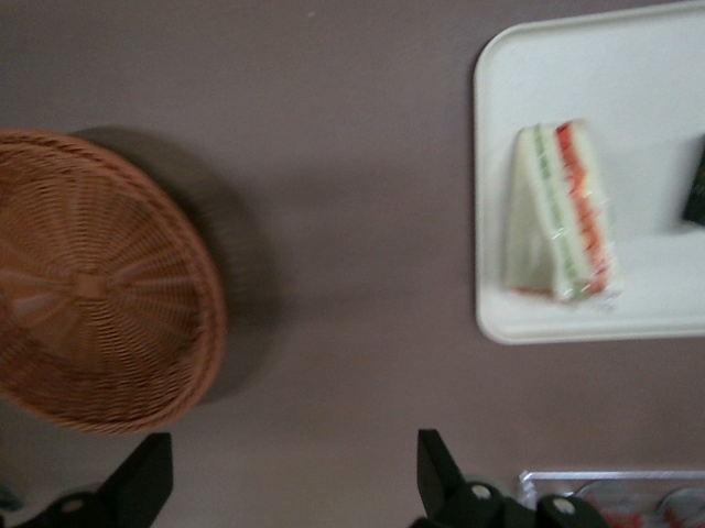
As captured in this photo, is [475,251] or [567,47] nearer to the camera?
[567,47]

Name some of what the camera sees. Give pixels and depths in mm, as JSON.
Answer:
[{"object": "sandwich", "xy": [563, 215], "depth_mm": 303}, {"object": "round reddish-brown basket", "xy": [95, 282], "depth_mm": 426}, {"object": "cream tray", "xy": [617, 65], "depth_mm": 324}]

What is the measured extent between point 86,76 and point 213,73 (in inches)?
4.48

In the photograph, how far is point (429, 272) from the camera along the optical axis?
0.40 m

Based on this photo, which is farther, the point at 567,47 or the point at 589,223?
the point at 567,47

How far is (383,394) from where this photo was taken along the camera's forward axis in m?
0.45

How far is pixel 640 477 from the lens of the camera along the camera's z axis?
45.2cm

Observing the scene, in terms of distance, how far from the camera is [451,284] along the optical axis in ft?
1.31

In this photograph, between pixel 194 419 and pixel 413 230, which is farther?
pixel 194 419

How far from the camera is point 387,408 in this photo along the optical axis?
45.5 cm

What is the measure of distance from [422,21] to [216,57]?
17.0 cm

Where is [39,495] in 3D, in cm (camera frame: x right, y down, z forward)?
(-41.1, 29.3, 55.3)

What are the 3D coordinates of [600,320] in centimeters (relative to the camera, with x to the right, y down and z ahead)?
(22.8, 4.8, 39.5)

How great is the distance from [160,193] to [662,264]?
43.0cm

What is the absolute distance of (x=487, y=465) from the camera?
1.536ft

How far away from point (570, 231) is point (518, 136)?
0.324ft

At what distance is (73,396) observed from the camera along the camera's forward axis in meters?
0.45

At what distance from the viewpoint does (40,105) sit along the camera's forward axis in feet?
1.24
